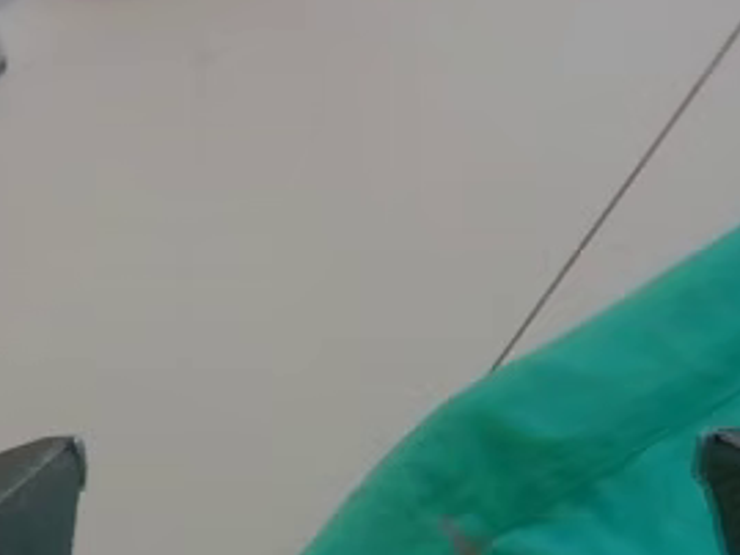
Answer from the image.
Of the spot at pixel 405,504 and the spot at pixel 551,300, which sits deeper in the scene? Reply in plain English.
I think the spot at pixel 551,300.
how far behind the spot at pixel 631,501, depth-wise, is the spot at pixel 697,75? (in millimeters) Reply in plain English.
Close to 165 millimetres.
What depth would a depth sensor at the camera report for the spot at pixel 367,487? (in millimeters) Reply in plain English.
Somewhere near 165 millimetres.
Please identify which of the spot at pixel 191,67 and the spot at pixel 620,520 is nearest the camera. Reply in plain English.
The spot at pixel 620,520 is nearer the lens.
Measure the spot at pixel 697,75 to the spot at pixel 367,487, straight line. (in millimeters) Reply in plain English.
Just about 221 millimetres.
